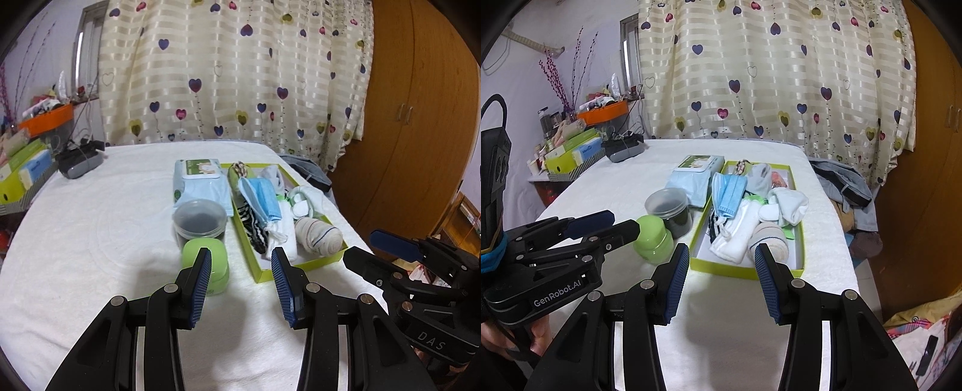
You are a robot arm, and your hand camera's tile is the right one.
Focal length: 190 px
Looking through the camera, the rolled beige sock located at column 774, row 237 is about 0.191 metres away.
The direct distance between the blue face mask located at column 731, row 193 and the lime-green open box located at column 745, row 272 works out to 0.115 metres.
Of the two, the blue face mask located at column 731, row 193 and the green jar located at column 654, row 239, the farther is the blue face mask.
